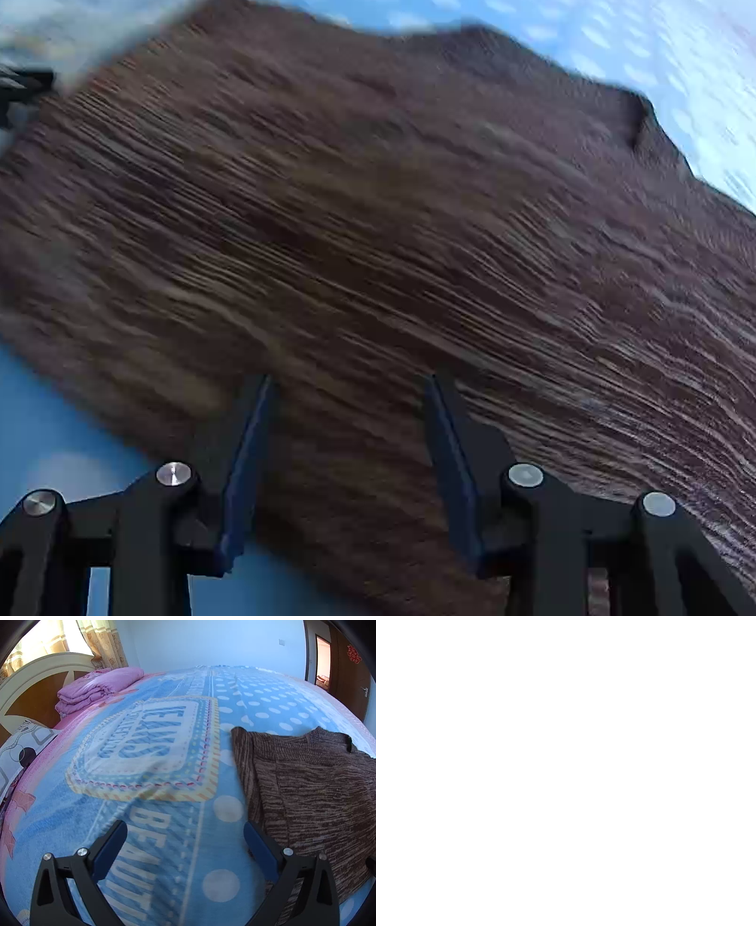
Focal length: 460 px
* **3D distance between the sweater near <379, 231> and the spot at <478, 433>:** 10.1 cm
* **the spot at <292, 302> camera range:** 15.4 cm
* **depth offset the spot at <646, 408> relative to the spot at <455, 597>:** 3.7 cm
* **line length the spot at <292, 302> to the spot at <4, 372>:** 10.8 cm
* **z offset the sweater near <379, 231> from the spot at <385, 489>:** 4.8 cm
